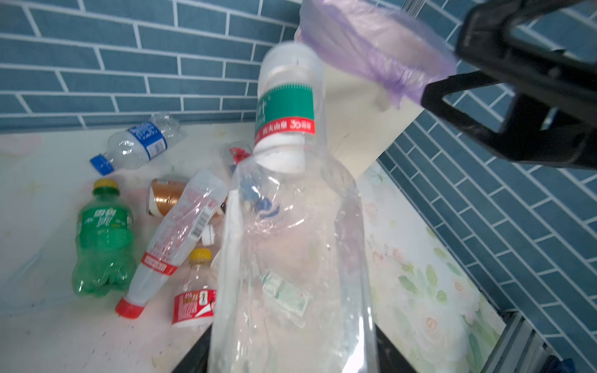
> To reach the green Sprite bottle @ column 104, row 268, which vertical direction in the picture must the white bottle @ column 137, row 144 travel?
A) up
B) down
B
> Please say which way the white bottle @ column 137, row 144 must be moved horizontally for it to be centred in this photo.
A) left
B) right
B
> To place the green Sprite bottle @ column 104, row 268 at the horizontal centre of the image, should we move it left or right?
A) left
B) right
B
